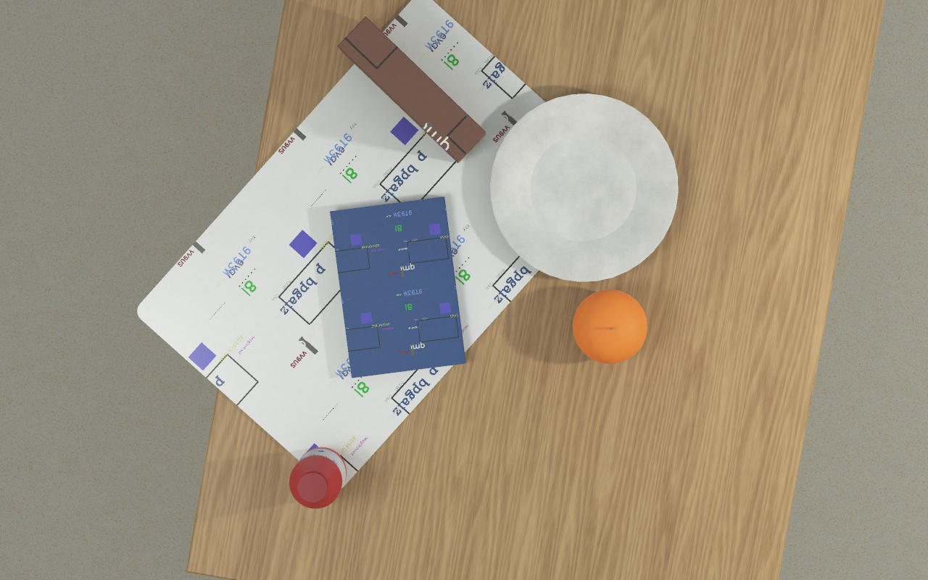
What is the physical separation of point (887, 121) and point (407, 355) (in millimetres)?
957

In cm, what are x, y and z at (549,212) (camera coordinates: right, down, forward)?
(9.1, -8.3, 218.0)

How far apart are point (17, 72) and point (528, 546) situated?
1.09 meters

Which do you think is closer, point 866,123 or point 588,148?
point 588,148

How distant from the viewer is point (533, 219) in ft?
7.15

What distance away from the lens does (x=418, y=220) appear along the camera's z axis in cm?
217.0

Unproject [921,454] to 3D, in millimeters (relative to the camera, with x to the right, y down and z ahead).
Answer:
(633, 228, 2835)

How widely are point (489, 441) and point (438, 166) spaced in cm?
30.0

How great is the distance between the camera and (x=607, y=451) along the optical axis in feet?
7.21

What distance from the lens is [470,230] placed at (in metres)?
2.19

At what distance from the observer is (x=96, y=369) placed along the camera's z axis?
2.84 meters

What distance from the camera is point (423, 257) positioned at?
7.124 feet

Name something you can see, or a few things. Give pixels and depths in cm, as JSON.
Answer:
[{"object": "plate", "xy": [583, 187], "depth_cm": 217.9}, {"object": "book", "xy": [398, 287], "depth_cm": 217.3}]

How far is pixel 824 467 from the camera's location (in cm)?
283.6

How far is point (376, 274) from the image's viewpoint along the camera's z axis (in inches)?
85.53

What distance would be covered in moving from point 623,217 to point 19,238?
101.8 centimetres

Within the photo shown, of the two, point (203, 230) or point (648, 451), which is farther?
point (203, 230)
